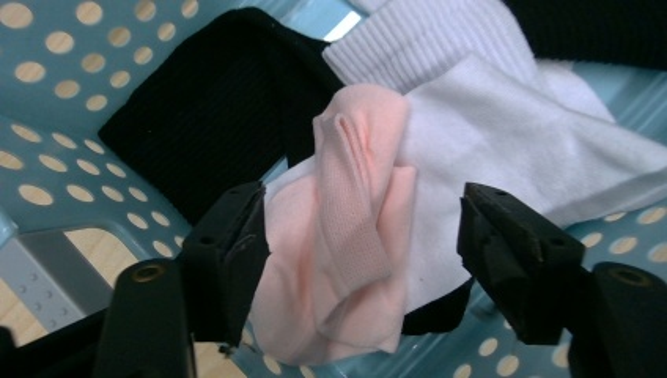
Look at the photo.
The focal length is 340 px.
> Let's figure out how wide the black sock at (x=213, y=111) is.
3.8 inches.
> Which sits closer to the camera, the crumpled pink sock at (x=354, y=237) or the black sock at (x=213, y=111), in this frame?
The crumpled pink sock.
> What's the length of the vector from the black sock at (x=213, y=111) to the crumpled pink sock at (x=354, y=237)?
3.7 inches.
